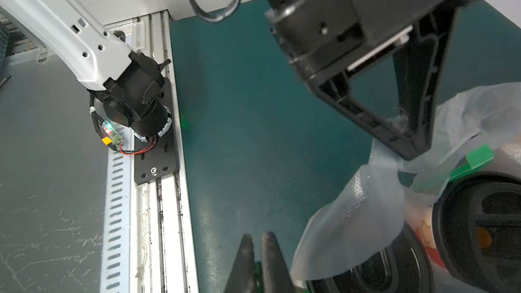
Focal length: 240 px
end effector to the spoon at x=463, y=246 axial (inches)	Not in frame.
left or right from the fingertips to the lids at x=508, y=236	right
